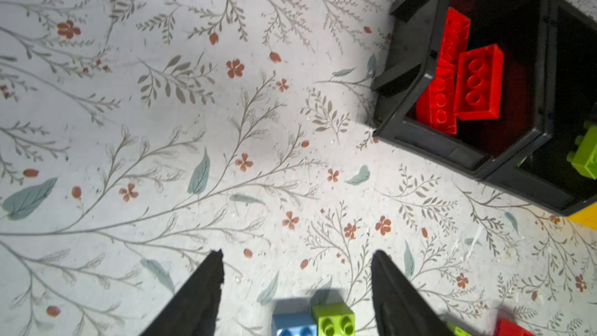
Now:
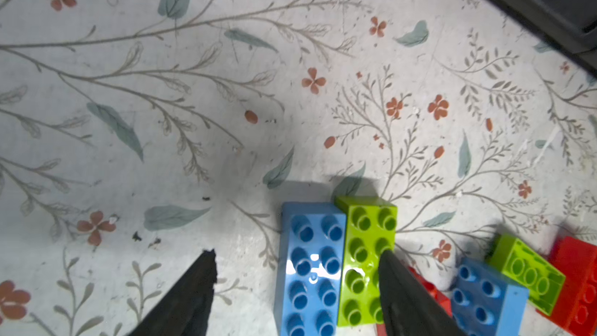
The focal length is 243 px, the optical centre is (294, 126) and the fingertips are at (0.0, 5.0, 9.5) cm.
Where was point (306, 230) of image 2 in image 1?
out of view
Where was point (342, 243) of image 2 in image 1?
out of view
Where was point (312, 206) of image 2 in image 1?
[293, 318]
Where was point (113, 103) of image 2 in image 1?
[157, 257]
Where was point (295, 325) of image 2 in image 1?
out of view
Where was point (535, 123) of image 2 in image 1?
[462, 226]
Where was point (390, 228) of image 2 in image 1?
[350, 332]
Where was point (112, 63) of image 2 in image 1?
[157, 230]
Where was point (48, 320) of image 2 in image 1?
out of view
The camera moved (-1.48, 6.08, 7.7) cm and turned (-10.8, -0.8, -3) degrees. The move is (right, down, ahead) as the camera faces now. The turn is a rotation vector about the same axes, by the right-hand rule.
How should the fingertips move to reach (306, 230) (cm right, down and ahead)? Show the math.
Match in image 1: out of view, so can't triangulate
Estimated depth ≈ 12.4 cm
Right of the camera ≈ 0.6 cm
Down from the camera ≈ 5.0 cm
Offset = (right, down, depth) − fingertips = (0.6, 5.0, 12.4) − (0.0, 5.0, 9.5) = (0.6, 0.0, 2.9) cm
Between the fingers? no
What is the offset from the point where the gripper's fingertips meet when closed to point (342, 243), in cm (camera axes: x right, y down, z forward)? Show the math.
Match in image 1: out of view, so can't triangulate
Estimated depth ≈ 13.0 cm
Right of the camera ≈ 2.6 cm
Down from the camera ≈ 5.9 cm
Offset = (right, down, depth) − fingertips = (2.6, 5.9, 13.0) − (0.0, 5.0, 9.5) = (2.6, 0.9, 3.5) cm
Between the fingers? no
